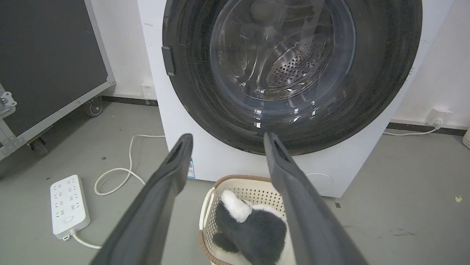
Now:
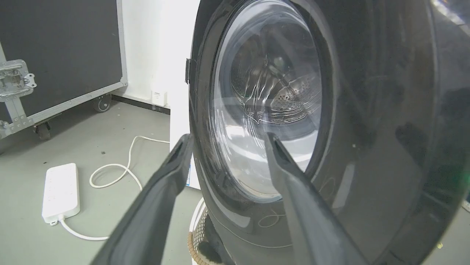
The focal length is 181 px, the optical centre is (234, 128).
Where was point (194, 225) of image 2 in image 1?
[204, 221]
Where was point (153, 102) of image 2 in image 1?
[145, 97]
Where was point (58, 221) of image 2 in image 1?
[70, 236]
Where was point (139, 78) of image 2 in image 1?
[125, 75]
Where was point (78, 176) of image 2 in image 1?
[82, 187]
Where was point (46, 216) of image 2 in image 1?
[58, 233]
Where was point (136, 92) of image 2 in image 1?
[126, 90]
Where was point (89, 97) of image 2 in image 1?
[77, 103]
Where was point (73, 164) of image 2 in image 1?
[75, 175]
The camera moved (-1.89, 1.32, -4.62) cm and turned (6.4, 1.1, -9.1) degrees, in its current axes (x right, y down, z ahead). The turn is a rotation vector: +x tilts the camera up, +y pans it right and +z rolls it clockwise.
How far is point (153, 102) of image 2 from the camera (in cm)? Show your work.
Same point in image 1: (145, 97)
Lens distortion: small
With the camera's turn undone = (145, 97) rotated by (-6.4, -1.1, 9.1) degrees = (147, 103)
Shift in x = 147 - 153 = -6 px, too small to triangulate
Estimated depth ≈ 121.2 cm
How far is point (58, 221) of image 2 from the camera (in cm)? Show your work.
Same point in image 1: (70, 236)
Lens distortion: too large to triangulate
Estimated depth ≈ 52.5 cm
